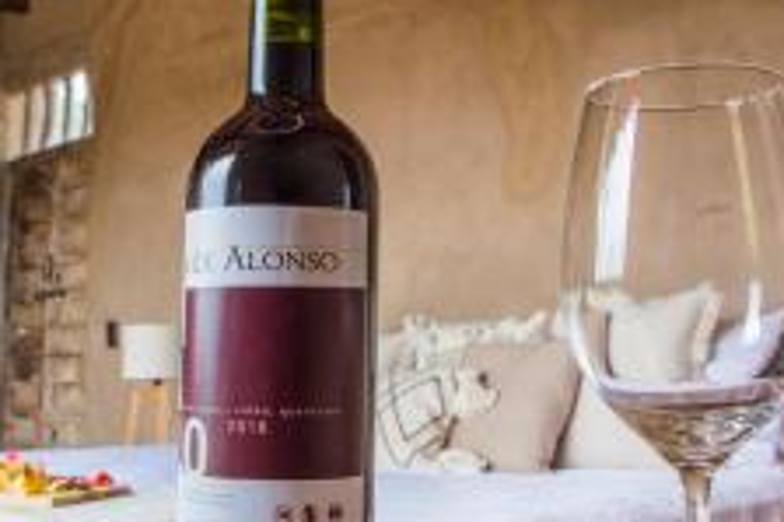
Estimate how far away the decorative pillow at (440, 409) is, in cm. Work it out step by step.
Opposite edges: (381, 402), (495, 401)
Physical size ≈ 27.6 cm
Size in the image = √((495 − 381)² + (402 − 401)²) = 114 px
Focal length ≈ 1200 px
Depth = focal length × physical size ÷ size in the image = 1200 × 27.6 ÷ 114 = 290.5 cm
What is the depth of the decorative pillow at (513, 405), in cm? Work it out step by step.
Opposite edges: (513, 342), (513, 472)
Physical size ≈ 29.9 cm
Size in the image = 472 − 342 = 130 px
Depth = focal length × physical size ÷ size in the image = 1200 × 29.9 ÷ 130 = 276.0 cm
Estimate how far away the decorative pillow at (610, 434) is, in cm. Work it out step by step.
Opposite edges: (558, 466), (669, 466)
Physical size ≈ 25.2 cm
Size in the image = 669 − 558 = 111 px
Depth = focal length × physical size ÷ size in the image = 1200 × 25.2 ÷ 111 = 272.4 cm
